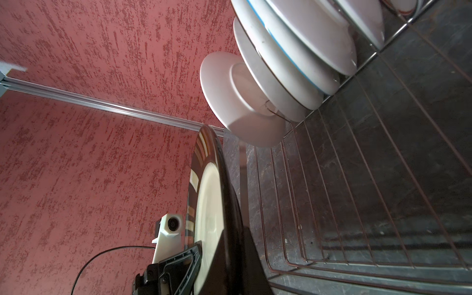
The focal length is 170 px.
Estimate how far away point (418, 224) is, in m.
0.153
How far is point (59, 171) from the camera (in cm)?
64.5
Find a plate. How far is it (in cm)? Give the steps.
Location: (294, 111)
Endpoints: (234, 35), (301, 120)
Size in pixels = √((301 - 234)² + (120 - 35)²) = 108 px
Physical size ≈ 14.2 cm
Distance = focal length × physical size / size in pixels = 170 × 14.2 / 108 = 22.4 cm
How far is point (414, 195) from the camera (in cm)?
15.9
